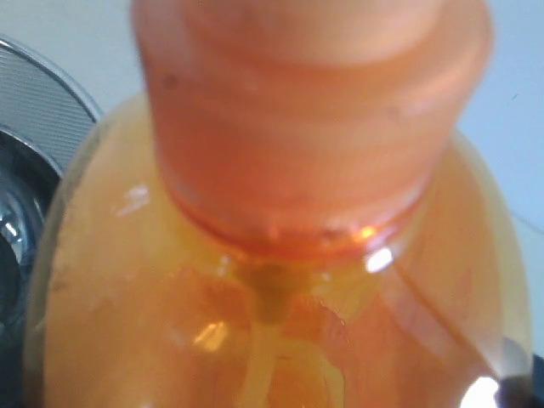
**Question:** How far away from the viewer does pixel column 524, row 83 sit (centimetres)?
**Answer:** 34.3

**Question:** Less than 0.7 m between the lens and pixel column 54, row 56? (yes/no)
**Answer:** Yes

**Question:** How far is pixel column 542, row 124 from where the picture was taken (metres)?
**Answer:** 0.356

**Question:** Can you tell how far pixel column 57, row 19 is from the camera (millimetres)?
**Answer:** 331

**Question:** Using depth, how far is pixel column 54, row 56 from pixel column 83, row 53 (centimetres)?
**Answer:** 2.0

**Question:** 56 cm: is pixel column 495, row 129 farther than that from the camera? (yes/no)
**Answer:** No

